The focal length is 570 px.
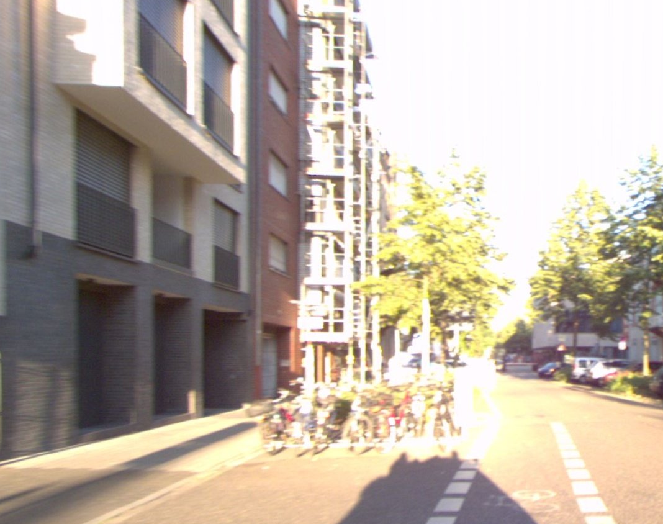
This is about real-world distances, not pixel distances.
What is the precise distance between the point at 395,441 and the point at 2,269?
599 centimetres

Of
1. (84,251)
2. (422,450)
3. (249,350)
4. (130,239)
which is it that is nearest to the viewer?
(422,450)

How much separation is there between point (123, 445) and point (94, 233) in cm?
381

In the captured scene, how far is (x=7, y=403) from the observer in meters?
9.55

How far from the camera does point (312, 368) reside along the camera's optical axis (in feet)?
73.1

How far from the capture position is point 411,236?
1436cm

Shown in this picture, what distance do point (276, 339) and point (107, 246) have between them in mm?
10626

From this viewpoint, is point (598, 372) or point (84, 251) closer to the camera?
point (84, 251)

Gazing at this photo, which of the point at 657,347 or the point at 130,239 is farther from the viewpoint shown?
the point at 657,347

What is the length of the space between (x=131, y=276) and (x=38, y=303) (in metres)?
2.48

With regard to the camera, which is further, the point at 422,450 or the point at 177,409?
the point at 177,409

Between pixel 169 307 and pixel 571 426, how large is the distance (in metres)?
9.78

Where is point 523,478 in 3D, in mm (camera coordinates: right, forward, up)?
(2452, 6759, -2802)

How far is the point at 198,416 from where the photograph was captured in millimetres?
14721

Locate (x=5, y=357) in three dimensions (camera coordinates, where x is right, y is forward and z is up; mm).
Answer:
(-4313, 9638, -1471)

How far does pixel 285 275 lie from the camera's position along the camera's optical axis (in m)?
22.1

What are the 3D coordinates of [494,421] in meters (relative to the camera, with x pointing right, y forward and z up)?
(4.15, 13.85, -4.05)

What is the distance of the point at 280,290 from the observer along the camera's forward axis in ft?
69.0

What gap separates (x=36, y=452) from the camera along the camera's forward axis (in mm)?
9913

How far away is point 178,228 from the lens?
1528 centimetres

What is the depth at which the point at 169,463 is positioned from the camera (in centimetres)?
959

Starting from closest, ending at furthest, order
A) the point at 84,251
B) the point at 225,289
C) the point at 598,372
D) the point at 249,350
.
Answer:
the point at 84,251, the point at 225,289, the point at 249,350, the point at 598,372

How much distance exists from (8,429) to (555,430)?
9251mm
